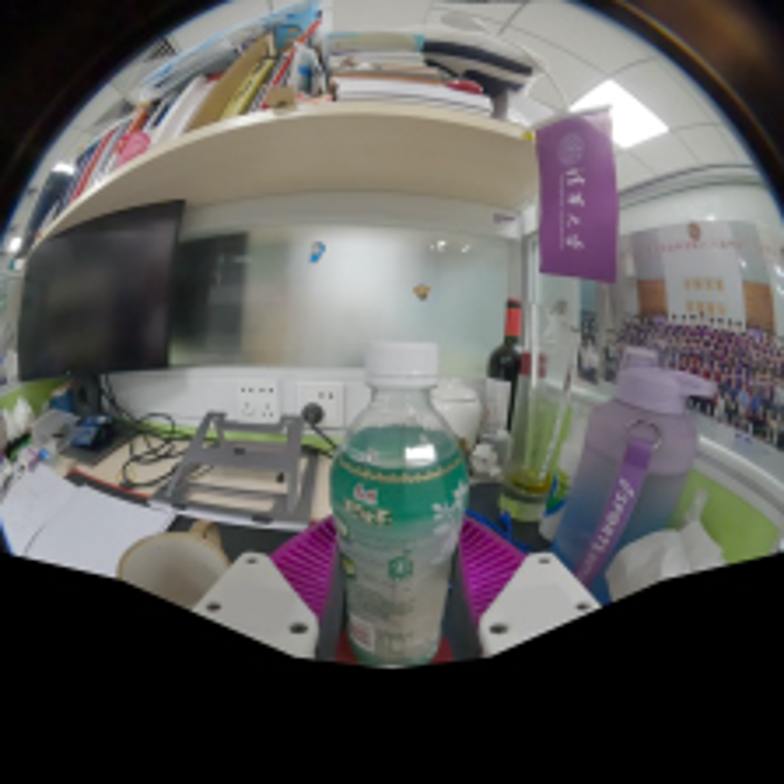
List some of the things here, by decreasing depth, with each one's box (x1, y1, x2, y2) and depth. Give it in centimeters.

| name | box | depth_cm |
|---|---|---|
| dark wine bottle | [486, 298, 522, 430] | 47.4 |
| gray laptop stand | [150, 413, 318, 525] | 38.9 |
| purple pennant flag | [536, 108, 620, 284] | 20.9 |
| white ceramic mug | [116, 522, 231, 609] | 14.9 |
| purple water bottle | [553, 368, 714, 602] | 14.2 |

